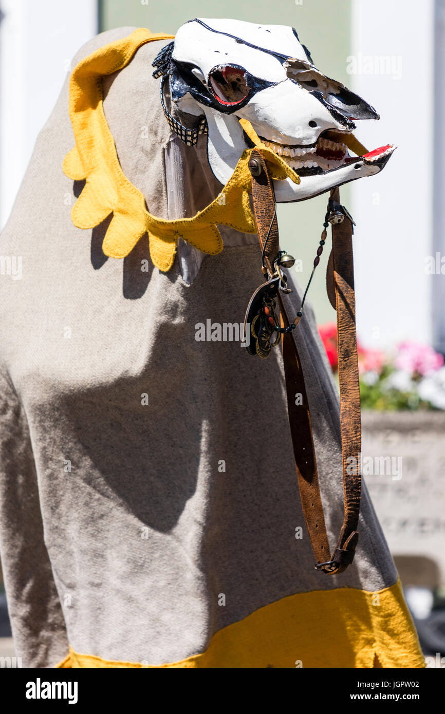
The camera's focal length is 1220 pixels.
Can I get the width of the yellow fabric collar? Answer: 42 cm
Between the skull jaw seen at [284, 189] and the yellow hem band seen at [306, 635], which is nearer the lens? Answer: The skull jaw
